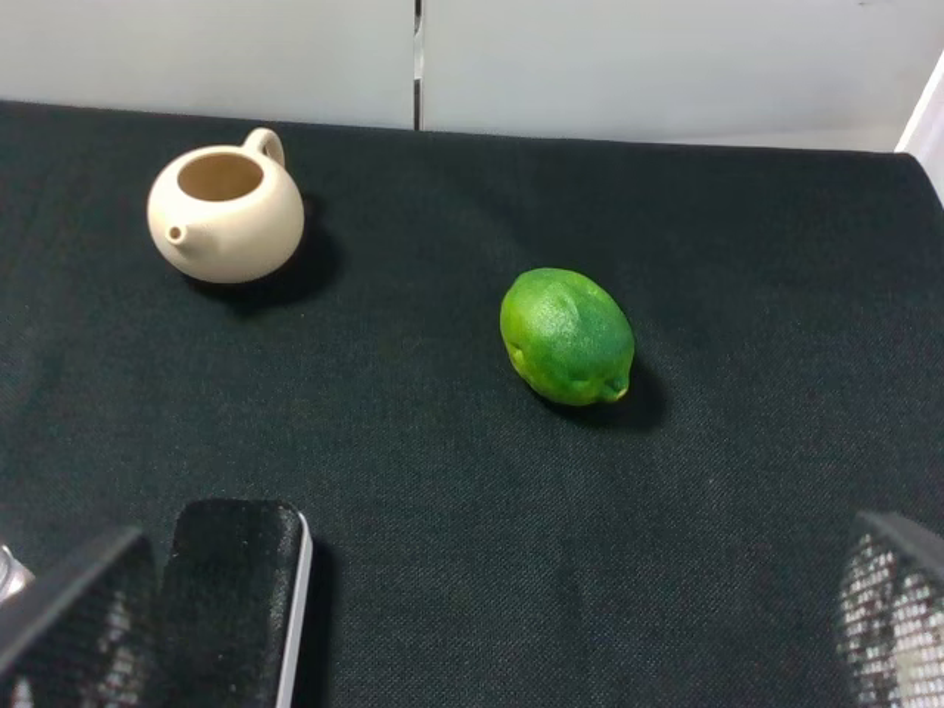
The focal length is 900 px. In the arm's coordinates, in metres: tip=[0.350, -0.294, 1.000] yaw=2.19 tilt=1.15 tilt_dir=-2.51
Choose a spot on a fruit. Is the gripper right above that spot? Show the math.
Fruit: at (568, 334)
Spot straight below the gripper: below the picture
Offset right in the picture: about 0.051 m
Offset up in the picture: about 0.254 m
Picture right, in the arm's axes = (cos(yaw), sin(yaw)) = (cos(2.19), sin(2.19)) = (-0.580, 0.814)
Picture up, in the arm's axes = (-sin(yaw), cos(yaw)) = (-0.814, -0.580)
Move = offset right * picture right + offset up * picture up = 0.051 * (-0.580, 0.814) + 0.254 * (-0.814, -0.580) = (-0.236, -0.106) m
Target = tip + move = (0.350, -0.294) + (-0.236, -0.106) = (0.114, -0.400) m
Length of the move = sqrt((-0.236)^2 + (-0.106)^2) = 0.259 m
Lined up (within 0.02 m)? 0.259 >= 0.02, so no
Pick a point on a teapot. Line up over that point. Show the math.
Teapot: at (226, 214)
Spot straight below the gripper: below the picture
Offset right in the picture: about -0.128 m
Offset up in the picture: about 0.328 m
Picture right, in the arm's axes = (cos(yaw), sin(yaw)) = (cos(2.19), sin(2.19)) = (-0.580, 0.814)
Picture up, in the arm's axes = (-sin(yaw), cos(yaw)) = (-0.814, -0.580)
Move = offset right * picture right + offset up * picture up = -0.128 * (-0.580, 0.814) + 0.328 * (-0.814, -0.580) = (-0.193, -0.294) m
Target = tip + move = (0.350, -0.294) + (-0.193, -0.294) = (0.157, -0.588) m
Length of the move = sqrt((-0.193)^2 + (-0.294)^2) = 0.352 m
Lined up already (within 0.02 m)? 0.352 >= 0.02, so no
